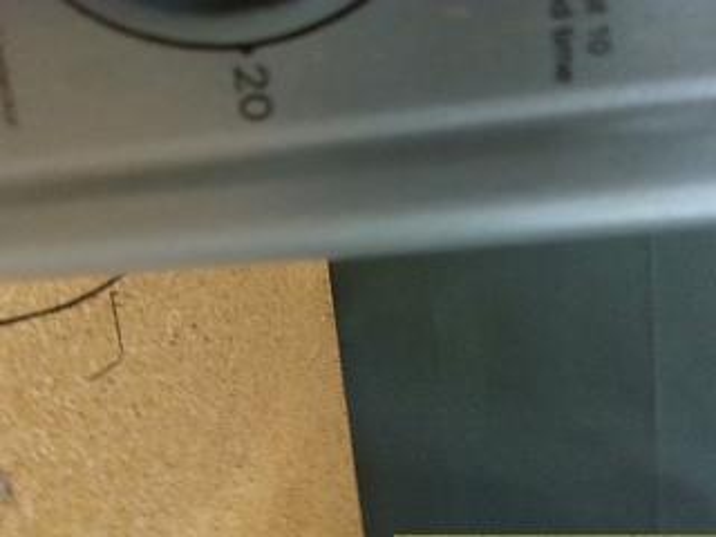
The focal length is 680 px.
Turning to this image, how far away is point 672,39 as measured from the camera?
1.94 inches

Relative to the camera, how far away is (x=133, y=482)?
0.745 feet

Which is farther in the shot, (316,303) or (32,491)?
(316,303)

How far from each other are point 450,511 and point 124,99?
0.448 metres

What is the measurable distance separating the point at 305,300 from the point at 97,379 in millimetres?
191

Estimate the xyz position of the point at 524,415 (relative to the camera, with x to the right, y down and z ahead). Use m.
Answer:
(0.098, 0.094, 0.430)

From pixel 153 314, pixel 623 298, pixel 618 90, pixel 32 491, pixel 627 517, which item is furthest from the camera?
pixel 627 517

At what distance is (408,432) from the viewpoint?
0.455 m

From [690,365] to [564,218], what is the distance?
0.388 m

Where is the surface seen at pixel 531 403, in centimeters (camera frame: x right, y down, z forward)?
(10.1, 8.6, 42.7)

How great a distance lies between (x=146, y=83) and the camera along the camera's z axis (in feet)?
0.180

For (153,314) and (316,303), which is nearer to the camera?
(153,314)

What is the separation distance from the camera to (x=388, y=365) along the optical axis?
448 mm

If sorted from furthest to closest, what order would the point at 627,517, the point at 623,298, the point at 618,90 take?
the point at 627,517 > the point at 623,298 > the point at 618,90

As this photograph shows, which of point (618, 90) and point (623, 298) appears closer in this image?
point (618, 90)

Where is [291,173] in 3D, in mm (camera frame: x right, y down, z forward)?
(-6, -7, 55)

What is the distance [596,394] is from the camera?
1.363 feet

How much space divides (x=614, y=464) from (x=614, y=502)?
0.026m

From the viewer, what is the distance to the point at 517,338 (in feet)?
1.380

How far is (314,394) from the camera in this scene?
0.402 meters

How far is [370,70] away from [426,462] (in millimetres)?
431

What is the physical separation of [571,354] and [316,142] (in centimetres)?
38.7

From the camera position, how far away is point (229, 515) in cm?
29.0
